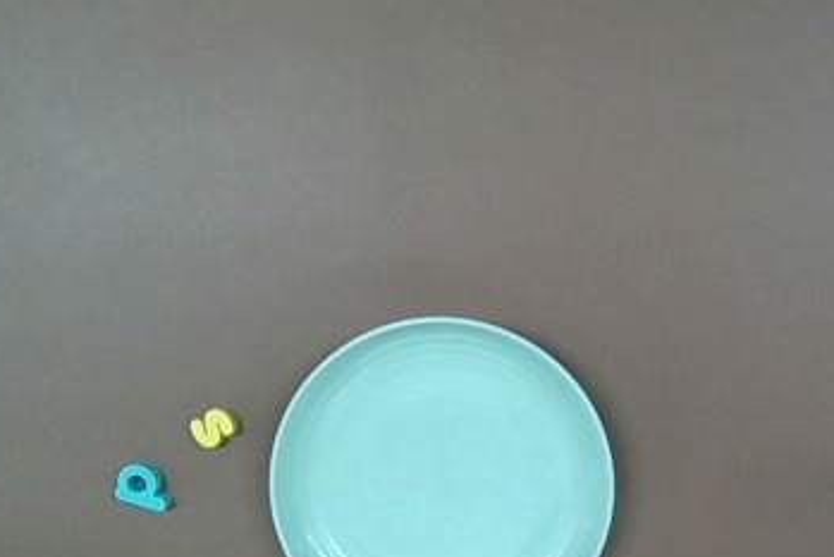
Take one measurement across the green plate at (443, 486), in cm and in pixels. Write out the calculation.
Physical span ≈ 20.0 cm
Edges: (268, 485), (615, 485)
Apparent span = 615 - 268 = 347 px
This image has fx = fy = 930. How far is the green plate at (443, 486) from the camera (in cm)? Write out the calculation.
Distance from the camera = focal length * physical span / apparent span = 930 * 20.0 / 347 = 53.6 cm
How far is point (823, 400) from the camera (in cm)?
54.7
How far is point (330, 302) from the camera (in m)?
0.543
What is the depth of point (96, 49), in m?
0.525
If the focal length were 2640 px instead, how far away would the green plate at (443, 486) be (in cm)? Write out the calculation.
Distance from the camera = focal length * physical span / apparent span = 2640 * 20.0 / 347 = 152.2 cm
